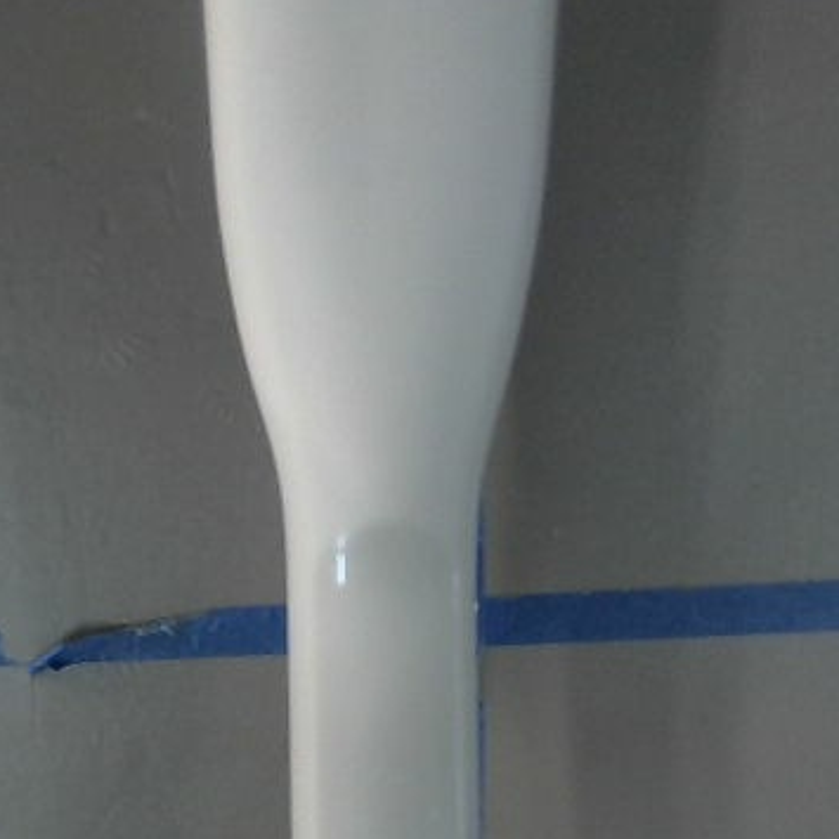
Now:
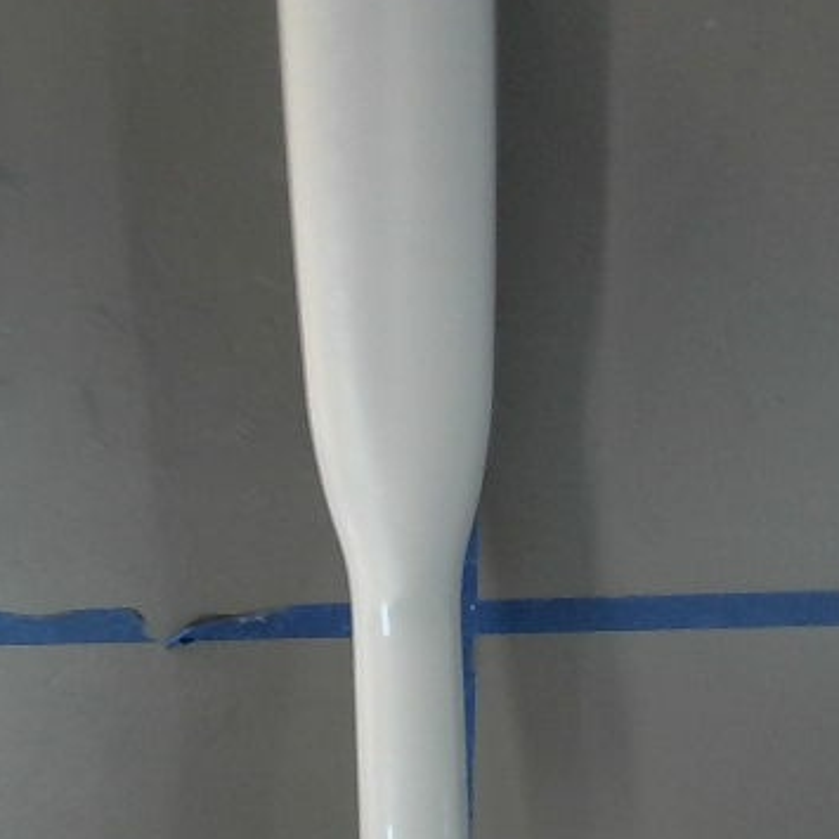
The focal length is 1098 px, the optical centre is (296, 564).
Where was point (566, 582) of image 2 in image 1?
[614, 568]
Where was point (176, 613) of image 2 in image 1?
[43, 623]
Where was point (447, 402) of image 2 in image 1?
[425, 258]
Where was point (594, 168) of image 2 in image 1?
out of view
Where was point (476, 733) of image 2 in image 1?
[486, 789]
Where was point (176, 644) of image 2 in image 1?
[43, 667]
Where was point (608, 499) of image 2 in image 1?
[676, 443]
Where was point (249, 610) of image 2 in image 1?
[151, 619]
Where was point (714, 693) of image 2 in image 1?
[831, 726]
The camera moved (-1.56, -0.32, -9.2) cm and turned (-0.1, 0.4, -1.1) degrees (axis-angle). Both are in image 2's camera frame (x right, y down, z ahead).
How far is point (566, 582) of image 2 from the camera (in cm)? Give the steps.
Match in image 1: (614, 568)
Lens distortion: small
Without the rotation = (614, 568) rotated by (0.1, -0.4, 1.1) degrees = (606, 572)
Shift in x = 606 - 566 = 40 px
Pixels from centre = 606 - 296 = 310 px
Depth = (focal length * move right - pixels from centre * move ahead) / shift = (1098 * (-1.56) - 310 * (-9.2)) / 40 = (-1712.88 - (-2852)) / 40 = 1139.12 / 40 = 28.5 cm
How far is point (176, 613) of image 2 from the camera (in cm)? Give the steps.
Match in image 1: (43, 623)
Lens distortion: small
Without the rotation = (43, 623) rotated by (0.1, -0.4, 1.1) degrees = (34, 616)
Shift in x = 34 - 176 = -142 px
Pixels from centre = 34 - 296 = -262 px
Depth = (focal length * move right - pixels from centre * move ahead) / shift = (1098 * (-1.56) - (-262) * (-9.2)) / (-142) = (-1712.88 - 2410.4) / (-142) = -4123.28 / (-142) = 29.0 cm
